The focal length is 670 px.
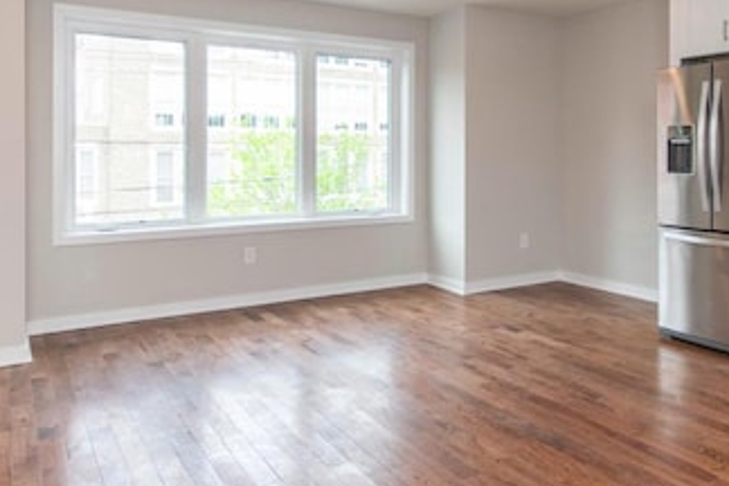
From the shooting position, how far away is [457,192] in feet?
19.0

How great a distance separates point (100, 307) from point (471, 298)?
2.86m

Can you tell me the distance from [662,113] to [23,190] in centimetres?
402

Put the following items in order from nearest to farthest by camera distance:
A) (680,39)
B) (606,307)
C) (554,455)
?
1. (554,455)
2. (680,39)
3. (606,307)

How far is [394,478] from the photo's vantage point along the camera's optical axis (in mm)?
2707

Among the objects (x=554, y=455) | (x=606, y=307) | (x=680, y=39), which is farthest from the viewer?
(x=606, y=307)

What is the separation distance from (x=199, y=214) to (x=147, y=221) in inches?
14.9

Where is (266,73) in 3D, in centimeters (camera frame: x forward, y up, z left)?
(551, 143, 80)

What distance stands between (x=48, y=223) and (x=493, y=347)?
3147mm

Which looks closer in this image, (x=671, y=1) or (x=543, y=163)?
(x=671, y=1)

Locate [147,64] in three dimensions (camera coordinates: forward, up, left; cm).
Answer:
(507, 137, 162)

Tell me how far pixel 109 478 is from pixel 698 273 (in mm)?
3390

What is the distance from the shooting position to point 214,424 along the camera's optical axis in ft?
10.8

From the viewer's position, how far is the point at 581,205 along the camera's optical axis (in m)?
6.04

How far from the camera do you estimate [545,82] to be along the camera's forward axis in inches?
237

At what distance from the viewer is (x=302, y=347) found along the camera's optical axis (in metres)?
4.42

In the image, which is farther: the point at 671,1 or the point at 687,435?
the point at 671,1

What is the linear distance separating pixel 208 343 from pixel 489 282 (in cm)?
254

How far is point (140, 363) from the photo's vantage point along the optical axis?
420cm

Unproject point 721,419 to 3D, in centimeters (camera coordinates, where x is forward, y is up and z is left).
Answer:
(308, -81, -166)

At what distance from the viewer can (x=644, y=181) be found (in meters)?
5.38

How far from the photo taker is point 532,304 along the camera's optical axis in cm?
541

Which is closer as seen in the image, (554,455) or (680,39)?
(554,455)
